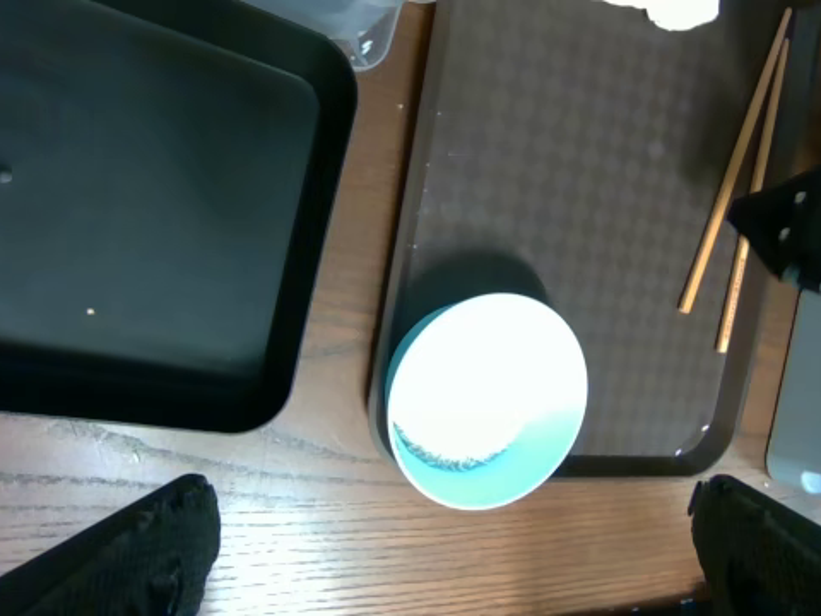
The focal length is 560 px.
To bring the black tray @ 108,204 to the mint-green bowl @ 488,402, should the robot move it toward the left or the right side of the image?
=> right
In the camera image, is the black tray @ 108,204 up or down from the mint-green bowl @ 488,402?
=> up
